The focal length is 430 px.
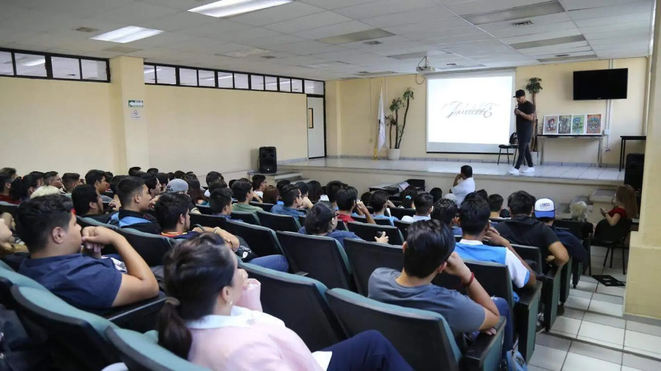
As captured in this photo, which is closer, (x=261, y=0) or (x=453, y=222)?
(x=453, y=222)

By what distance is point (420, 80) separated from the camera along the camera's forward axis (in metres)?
12.1

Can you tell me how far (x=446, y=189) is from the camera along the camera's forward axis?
9.21 m

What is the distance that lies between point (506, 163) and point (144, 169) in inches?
336

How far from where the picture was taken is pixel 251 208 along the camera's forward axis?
4.05m

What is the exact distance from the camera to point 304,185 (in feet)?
17.1

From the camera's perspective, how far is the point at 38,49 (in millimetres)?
7184

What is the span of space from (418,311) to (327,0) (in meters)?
4.15

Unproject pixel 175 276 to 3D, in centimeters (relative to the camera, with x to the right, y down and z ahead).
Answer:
(-44, 26, 120)

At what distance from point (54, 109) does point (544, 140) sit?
10.5 meters

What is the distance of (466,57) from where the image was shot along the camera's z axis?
353 inches

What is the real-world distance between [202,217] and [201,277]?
2393 mm

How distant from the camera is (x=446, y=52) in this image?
27.7ft

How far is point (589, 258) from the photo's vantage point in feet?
14.4

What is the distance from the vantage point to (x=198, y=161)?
10000 millimetres

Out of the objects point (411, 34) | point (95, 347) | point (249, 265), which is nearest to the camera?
point (95, 347)

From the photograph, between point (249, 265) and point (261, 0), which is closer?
point (249, 265)

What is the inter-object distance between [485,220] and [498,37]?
5601 millimetres

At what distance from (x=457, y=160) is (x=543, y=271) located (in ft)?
29.3

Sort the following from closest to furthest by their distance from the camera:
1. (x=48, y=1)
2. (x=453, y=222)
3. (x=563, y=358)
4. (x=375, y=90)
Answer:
(x=563, y=358) → (x=453, y=222) → (x=48, y=1) → (x=375, y=90)

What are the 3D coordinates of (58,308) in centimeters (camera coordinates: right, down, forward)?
(-87, 39, 137)

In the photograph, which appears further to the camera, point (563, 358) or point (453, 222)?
point (453, 222)

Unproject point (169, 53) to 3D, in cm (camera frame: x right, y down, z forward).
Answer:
(-293, -242, 781)
